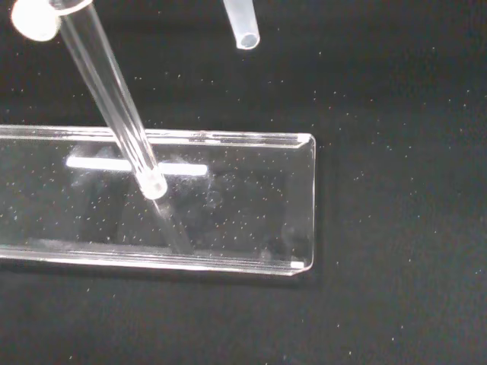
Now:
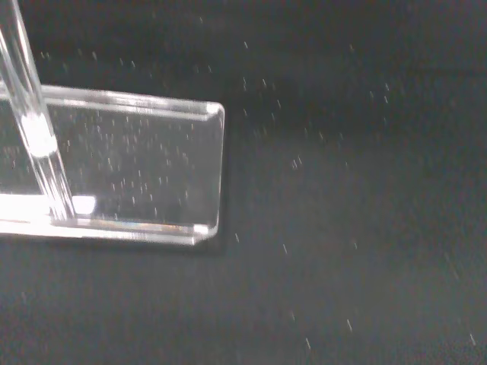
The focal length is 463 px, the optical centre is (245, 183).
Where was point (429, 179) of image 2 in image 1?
out of view
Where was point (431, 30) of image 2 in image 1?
out of view
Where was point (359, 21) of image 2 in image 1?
[449, 20]
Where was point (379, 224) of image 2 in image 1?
[442, 251]
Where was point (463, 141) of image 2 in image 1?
out of view
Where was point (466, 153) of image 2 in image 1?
out of view
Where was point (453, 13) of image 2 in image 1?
out of view
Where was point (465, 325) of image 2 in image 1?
out of view
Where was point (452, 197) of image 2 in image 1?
out of view
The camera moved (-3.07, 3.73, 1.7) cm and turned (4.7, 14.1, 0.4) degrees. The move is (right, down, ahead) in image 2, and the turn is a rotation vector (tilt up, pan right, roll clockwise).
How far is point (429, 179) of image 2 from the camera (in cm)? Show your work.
Same point in image 1: out of view, so can't triangulate
Depth by eye ≈ 28.8 cm
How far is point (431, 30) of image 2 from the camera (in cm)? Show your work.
Same point in image 1: out of view, so can't triangulate
Depth by eye ≈ 39.5 cm
